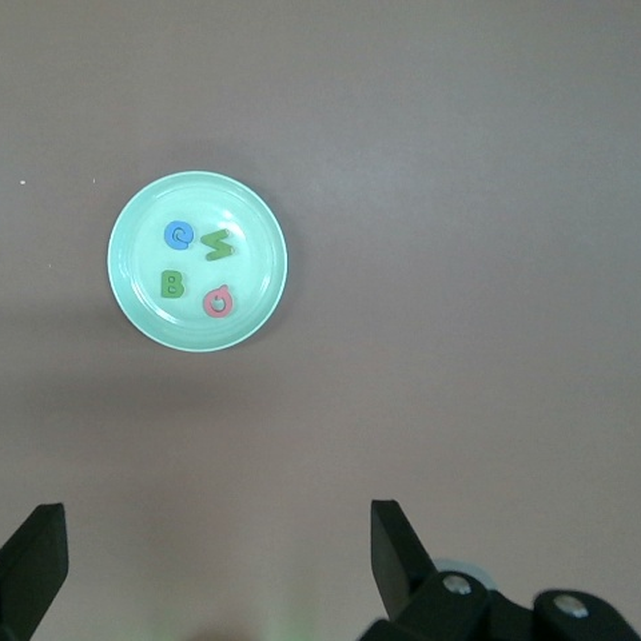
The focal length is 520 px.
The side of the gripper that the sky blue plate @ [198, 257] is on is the left.
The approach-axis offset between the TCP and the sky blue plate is 17 inches.
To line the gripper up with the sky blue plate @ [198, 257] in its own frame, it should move 2 inches left and 3 inches up.
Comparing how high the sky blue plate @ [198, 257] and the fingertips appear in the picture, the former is higher.
